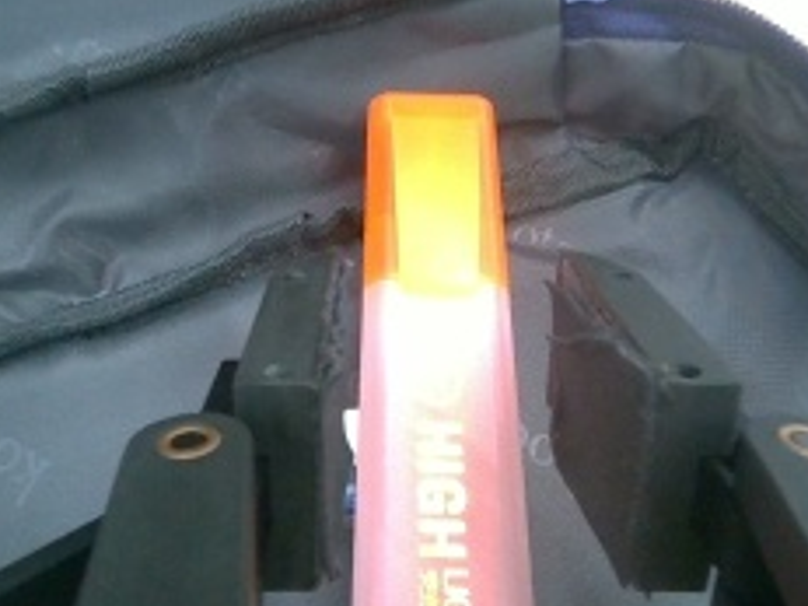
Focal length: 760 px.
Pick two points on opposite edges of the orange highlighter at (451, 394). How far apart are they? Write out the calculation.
Physical span ≈ 1.9 cm
Opposite edges: (362, 394), (515, 394)
Apparent span = 515 − 362 = 153 px
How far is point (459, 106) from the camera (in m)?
0.125
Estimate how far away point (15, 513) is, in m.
0.125
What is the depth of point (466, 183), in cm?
11.1
